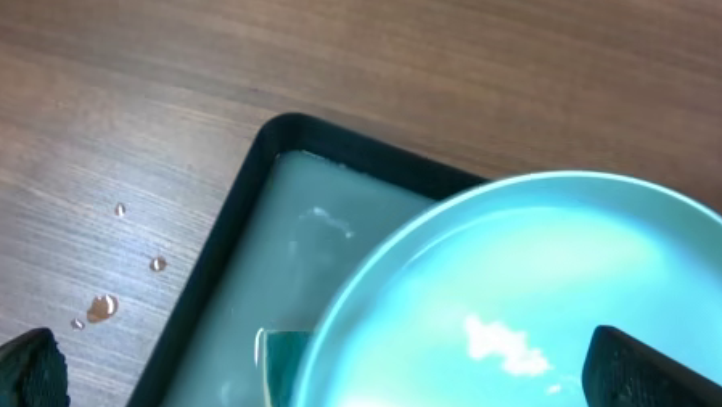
Question: Which side would I find the green-yellow sponge at (x=278, y=383) on relative to my fingers, left or right?
Answer: left

Question: What's the approach-axis offset to the green-yellow sponge at (x=278, y=383) from the fingertips in millimeters? A rough figure will do.
Answer: 147

Question: how far left-right is the wet black tray at (x=232, y=226) relative to the hand
Report lengths in millimeters. A rough figure will do. Use signs: + is right.
Answer: -59

Question: Give the along-axis distance from the fingertip plane to the wet black tray at (x=232, y=226). Report lengths in millimeters. A rough figure will do.
Answer: 212

Question: Up or down, going by the wrist camera, to point the end effector at the green-yellow sponge at (x=278, y=383)?
Answer: down

